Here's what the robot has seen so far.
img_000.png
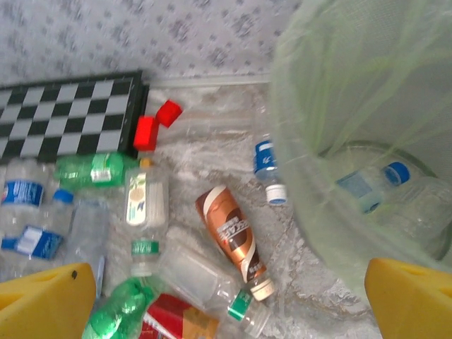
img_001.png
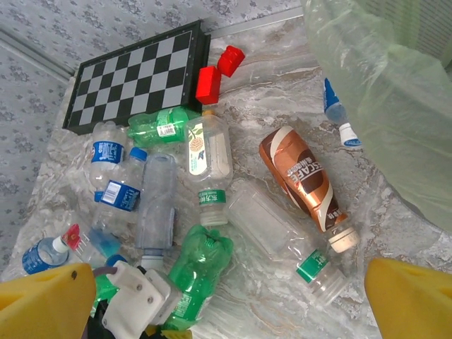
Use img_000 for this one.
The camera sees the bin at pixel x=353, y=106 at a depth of 348 mm.
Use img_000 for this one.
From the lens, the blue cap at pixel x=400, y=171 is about 391 mm away.
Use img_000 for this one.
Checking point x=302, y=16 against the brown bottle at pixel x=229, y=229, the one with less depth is point x=302, y=16.
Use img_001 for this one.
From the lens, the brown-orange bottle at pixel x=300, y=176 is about 326 mm away.
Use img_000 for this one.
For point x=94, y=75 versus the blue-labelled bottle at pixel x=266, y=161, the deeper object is point x=94, y=75.
